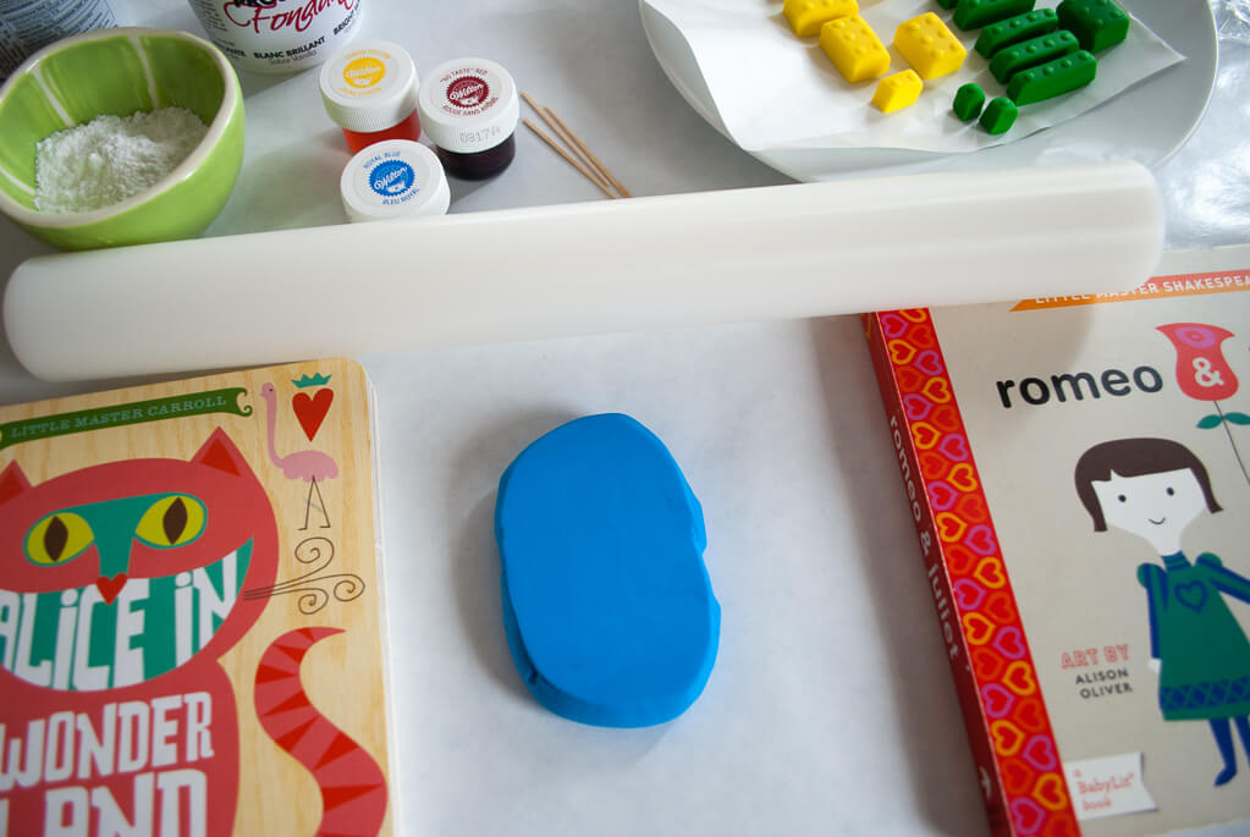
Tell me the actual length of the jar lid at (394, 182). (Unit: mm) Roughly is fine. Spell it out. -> thirty-seven millimetres
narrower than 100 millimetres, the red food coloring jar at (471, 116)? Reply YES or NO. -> YES
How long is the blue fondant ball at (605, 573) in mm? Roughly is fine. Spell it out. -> ninety-eight millimetres
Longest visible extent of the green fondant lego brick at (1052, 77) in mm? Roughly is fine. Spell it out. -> thirty-five millimetres
